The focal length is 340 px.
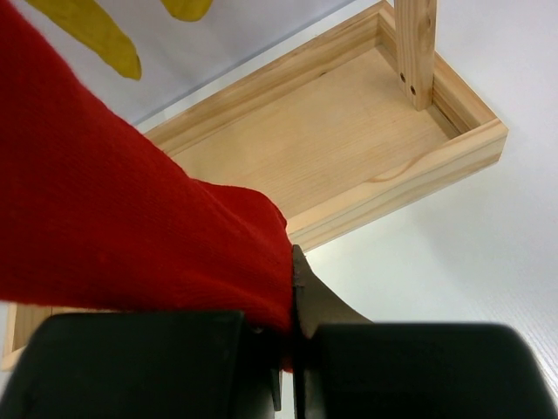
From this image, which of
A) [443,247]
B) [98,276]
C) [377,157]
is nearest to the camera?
[98,276]

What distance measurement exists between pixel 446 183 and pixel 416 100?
10.4cm

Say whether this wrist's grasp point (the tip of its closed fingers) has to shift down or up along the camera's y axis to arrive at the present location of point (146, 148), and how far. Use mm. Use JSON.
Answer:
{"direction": "up", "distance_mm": 30}

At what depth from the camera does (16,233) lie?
0.133ft

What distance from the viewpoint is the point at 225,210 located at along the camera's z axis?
0.264 ft

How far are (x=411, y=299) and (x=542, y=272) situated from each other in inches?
4.22

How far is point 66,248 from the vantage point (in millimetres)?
45

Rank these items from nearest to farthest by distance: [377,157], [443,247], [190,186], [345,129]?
[190,186] → [443,247] → [377,157] → [345,129]

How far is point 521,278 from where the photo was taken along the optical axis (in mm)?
284

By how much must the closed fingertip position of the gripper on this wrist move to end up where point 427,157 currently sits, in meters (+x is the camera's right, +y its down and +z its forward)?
(0.129, -0.066, 0.157)

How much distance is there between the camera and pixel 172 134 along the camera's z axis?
46.4cm

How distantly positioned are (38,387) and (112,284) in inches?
0.80

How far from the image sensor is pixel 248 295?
75 mm

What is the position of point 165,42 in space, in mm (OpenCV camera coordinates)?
(-176, -249, 502)

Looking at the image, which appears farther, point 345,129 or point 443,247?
point 345,129

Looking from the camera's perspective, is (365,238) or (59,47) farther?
(59,47)

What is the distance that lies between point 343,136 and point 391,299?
7.71 inches

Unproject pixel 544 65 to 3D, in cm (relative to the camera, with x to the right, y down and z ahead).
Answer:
(28.0, -15.6, 36.2)

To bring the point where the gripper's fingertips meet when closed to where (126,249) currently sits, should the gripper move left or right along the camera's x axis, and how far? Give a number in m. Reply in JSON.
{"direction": "left", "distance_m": 0.026}

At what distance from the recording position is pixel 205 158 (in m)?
0.470

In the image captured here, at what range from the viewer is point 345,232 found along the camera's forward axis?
0.354m

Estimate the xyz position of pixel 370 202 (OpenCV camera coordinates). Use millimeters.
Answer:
(81, -7, 319)

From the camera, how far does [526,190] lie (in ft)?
1.028

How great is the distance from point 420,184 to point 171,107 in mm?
418

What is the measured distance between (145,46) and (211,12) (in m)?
0.110

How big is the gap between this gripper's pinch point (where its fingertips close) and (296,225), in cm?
17.3

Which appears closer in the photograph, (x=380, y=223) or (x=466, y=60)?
(x=380, y=223)
